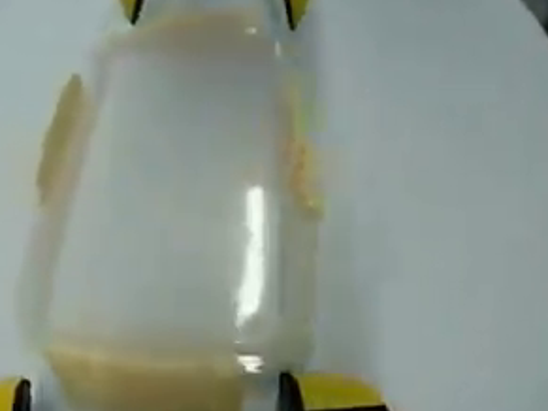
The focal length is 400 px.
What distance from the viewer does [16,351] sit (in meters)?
0.12

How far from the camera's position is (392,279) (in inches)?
6.00

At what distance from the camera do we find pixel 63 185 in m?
0.16

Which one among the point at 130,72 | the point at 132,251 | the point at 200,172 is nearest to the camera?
the point at 132,251

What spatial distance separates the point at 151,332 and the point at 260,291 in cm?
4.2

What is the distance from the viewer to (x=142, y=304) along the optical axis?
13.8 cm

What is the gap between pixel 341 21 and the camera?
0.23 metres

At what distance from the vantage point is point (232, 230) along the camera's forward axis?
156 millimetres

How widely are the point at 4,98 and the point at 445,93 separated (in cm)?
25.3

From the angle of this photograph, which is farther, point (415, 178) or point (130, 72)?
point (130, 72)

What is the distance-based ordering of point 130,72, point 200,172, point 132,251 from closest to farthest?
point 132,251, point 200,172, point 130,72

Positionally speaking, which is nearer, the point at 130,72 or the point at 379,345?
the point at 379,345

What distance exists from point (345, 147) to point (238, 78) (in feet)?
0.22

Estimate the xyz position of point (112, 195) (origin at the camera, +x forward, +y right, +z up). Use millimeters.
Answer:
(159, -68, 4)

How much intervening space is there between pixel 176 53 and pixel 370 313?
0.16 m

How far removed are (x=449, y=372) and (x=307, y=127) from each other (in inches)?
4.86

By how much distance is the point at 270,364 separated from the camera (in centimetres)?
13.2

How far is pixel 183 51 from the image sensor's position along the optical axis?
207 millimetres

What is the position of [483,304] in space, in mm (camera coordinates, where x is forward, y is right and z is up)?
(150, 92, -41)

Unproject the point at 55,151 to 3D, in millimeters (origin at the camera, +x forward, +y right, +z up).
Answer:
(168, -102, 26)

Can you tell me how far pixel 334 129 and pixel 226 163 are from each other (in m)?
0.06

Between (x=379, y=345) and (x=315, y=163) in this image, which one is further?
(x=315, y=163)

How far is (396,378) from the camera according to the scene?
134 millimetres
